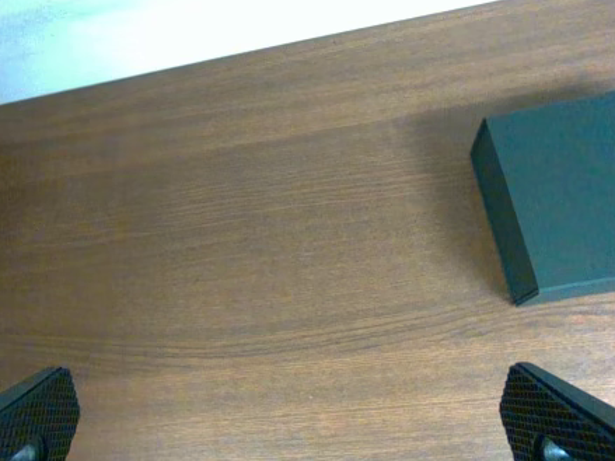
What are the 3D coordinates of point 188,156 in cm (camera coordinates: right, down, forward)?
(-15.9, -9.9, 60.1)

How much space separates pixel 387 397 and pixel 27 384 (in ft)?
1.448

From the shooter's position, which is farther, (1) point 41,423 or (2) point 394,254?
(2) point 394,254

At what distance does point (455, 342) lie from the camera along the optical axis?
0.481 meters

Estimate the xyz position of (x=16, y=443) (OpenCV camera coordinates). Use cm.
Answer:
(-4.9, 3.6, 7.4)

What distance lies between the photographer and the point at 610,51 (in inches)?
21.89

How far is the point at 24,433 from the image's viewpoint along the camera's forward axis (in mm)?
76

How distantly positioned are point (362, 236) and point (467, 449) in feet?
0.796

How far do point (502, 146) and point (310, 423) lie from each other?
1.126 feet

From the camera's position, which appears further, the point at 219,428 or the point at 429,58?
the point at 429,58

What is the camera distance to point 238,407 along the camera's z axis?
0.493 m

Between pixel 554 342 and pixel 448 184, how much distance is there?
20.0 centimetres

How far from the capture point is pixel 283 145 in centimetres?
58.5

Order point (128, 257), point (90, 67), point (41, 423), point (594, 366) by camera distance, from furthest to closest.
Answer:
point (90, 67) > point (128, 257) > point (594, 366) > point (41, 423)

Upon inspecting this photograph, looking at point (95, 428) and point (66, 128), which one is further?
point (66, 128)

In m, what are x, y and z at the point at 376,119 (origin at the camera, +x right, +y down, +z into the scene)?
(0.086, -0.140, 0.576)

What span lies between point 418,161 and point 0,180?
58.4 cm

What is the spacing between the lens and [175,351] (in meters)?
0.522

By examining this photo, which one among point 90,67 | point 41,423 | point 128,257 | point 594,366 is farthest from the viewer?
point 90,67

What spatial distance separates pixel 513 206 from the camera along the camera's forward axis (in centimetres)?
43.5

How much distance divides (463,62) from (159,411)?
560 millimetres

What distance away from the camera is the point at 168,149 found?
610 millimetres

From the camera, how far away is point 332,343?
0.500m
